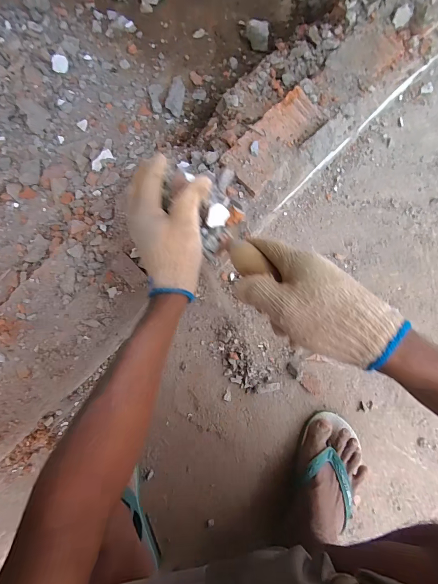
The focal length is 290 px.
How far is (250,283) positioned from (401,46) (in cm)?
55.9

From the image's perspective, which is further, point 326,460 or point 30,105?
point 30,105

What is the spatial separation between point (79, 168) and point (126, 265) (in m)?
0.260

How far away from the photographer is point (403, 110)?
600 mm

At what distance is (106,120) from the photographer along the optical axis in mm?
600

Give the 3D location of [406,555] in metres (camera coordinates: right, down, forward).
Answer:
(0.128, 0.180, 0.200)

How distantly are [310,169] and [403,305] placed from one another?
1.022ft

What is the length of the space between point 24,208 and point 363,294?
24.46 inches

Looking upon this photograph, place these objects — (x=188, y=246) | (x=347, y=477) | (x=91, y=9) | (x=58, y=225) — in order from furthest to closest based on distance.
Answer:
1. (x=91, y=9)
2. (x=58, y=225)
3. (x=347, y=477)
4. (x=188, y=246)

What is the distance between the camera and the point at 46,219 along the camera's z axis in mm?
570

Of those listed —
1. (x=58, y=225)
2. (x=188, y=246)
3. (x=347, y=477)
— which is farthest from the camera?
(x=58, y=225)

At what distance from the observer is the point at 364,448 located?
524 millimetres

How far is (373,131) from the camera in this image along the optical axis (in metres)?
0.594

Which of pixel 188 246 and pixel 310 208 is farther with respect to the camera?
pixel 310 208

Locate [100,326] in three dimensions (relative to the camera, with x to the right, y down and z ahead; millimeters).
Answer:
(-190, 56, 472)

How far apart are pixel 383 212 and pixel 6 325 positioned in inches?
28.17

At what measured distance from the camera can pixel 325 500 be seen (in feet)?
1.482

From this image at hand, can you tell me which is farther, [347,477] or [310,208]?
[310,208]

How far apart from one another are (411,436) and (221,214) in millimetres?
520

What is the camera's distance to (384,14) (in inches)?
19.19

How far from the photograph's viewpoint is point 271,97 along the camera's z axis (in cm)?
51.5

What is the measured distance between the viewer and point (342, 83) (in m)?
0.492

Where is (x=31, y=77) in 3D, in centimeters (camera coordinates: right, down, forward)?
(-37.5, -42.9, 58.7)
